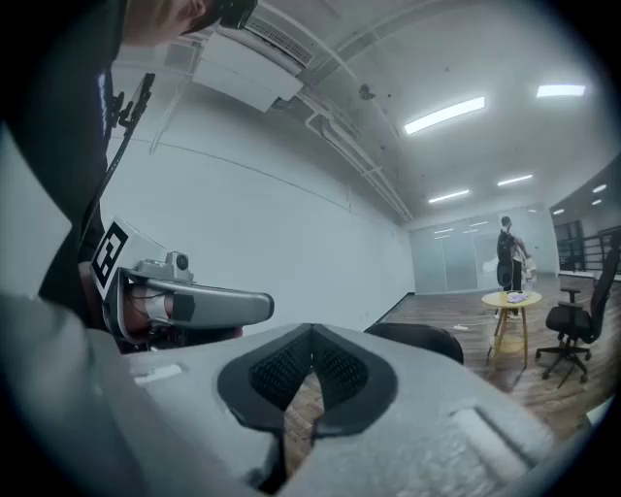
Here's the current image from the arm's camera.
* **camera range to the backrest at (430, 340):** 0.37m
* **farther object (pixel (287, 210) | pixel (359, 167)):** pixel (359, 167)
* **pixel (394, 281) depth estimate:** 3.40m
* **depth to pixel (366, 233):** 2.59m
